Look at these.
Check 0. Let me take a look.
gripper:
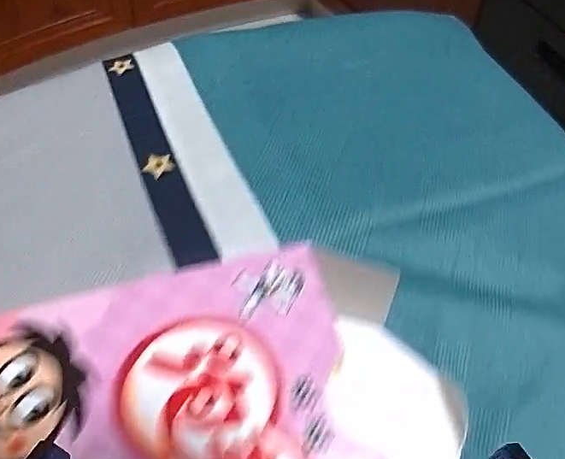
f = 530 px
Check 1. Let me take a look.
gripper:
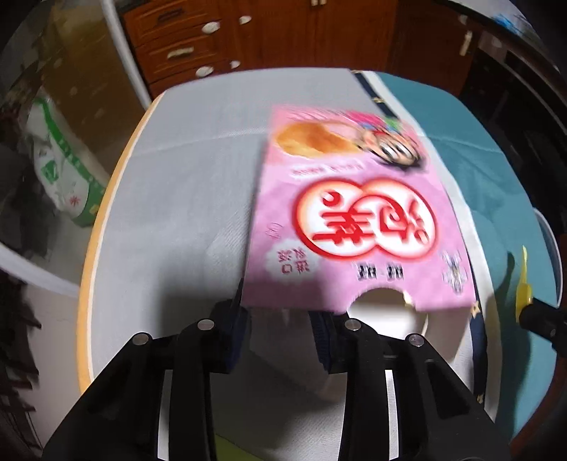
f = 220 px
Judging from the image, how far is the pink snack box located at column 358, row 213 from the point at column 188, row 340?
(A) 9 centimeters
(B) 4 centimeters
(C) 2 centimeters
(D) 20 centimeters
(A)

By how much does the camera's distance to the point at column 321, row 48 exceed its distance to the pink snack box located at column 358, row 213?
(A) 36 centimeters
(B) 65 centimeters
(B)

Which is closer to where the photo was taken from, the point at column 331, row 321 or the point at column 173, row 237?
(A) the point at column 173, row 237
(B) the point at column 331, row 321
(B)

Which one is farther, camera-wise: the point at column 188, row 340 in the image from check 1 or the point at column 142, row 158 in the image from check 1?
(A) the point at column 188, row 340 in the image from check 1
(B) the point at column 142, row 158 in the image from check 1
(B)

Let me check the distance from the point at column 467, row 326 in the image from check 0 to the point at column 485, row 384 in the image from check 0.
3 centimeters

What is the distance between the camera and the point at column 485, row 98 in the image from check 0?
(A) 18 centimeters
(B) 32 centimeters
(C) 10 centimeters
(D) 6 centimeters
(B)

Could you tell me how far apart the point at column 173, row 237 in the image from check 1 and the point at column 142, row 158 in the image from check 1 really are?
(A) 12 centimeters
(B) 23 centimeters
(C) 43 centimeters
(A)

